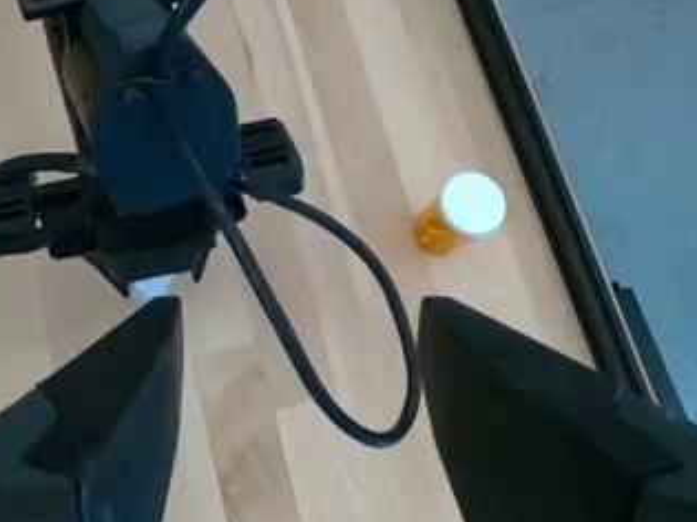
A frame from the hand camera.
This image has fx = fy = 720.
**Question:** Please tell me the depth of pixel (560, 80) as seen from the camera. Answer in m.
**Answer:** 1.776 m

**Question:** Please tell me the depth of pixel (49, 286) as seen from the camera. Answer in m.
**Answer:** 0.472 m

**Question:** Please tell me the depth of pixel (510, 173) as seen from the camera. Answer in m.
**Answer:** 0.600 m

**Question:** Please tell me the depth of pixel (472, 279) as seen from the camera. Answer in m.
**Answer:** 0.565 m

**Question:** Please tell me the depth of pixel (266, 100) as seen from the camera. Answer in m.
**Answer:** 0.557 m

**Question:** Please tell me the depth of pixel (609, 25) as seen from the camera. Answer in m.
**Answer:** 1.867 m

